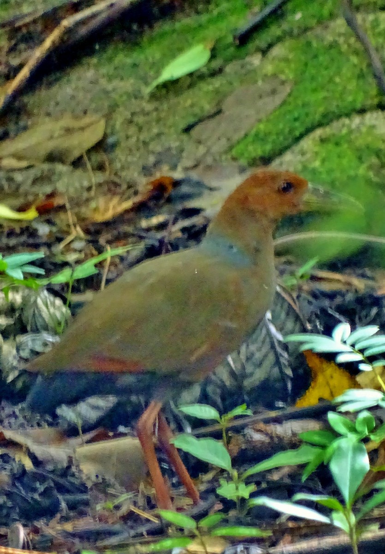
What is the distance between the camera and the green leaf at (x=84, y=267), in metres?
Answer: 0.81 metres.
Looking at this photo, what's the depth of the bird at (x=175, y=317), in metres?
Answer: 0.70 metres.
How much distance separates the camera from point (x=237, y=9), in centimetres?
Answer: 103 centimetres.
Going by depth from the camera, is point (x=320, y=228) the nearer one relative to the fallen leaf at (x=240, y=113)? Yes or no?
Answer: Yes.
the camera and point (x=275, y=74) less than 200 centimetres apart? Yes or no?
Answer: Yes.
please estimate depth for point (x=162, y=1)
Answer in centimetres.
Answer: 106 centimetres.
